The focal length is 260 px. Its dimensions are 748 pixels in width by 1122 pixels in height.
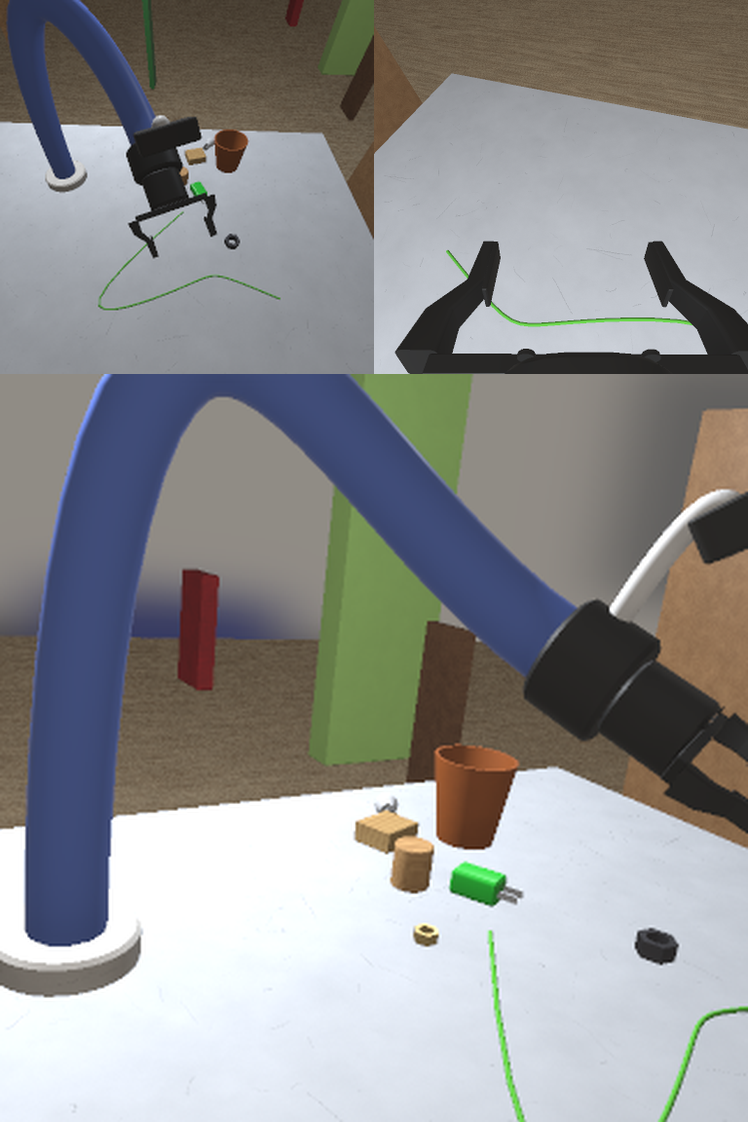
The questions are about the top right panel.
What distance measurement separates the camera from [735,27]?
5.346 feet

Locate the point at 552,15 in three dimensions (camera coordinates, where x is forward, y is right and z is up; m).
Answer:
(1.889, -0.063, 1.240)

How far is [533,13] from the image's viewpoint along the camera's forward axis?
192.8 centimetres

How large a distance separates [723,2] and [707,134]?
2055mm

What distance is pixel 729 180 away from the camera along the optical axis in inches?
13.19

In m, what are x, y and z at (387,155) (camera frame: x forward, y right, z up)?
(0.398, -0.272, 0.050)

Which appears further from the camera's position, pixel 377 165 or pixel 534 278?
pixel 377 165

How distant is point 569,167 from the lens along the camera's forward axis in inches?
14.24

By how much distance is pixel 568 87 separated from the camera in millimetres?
1431

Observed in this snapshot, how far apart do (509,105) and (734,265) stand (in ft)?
1.260

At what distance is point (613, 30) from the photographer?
171.7 centimetres

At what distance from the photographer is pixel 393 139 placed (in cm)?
41.6

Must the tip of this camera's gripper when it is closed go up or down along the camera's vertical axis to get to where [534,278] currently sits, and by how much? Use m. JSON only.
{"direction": "down", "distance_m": 0.070}

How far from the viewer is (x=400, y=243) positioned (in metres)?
0.314

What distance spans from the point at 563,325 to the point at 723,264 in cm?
17.8

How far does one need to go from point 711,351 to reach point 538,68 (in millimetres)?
1651

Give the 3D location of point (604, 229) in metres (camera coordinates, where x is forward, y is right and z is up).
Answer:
(0.309, 0.051, -0.050)

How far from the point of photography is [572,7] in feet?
6.364

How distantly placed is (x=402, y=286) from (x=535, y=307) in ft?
0.502

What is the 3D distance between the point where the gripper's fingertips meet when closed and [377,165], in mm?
394

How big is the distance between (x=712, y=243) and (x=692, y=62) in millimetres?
1512
